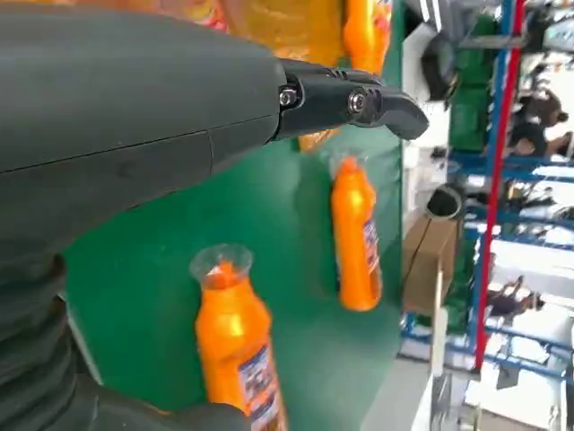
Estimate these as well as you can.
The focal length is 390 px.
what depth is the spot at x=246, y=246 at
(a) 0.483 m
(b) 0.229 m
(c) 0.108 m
a
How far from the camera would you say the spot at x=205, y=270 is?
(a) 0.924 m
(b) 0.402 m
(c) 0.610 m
b
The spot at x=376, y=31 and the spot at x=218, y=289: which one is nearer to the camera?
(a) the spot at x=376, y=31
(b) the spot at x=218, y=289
b
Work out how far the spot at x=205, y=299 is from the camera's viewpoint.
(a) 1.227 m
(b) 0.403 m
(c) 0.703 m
b
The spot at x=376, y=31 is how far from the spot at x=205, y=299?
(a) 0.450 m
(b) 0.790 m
a
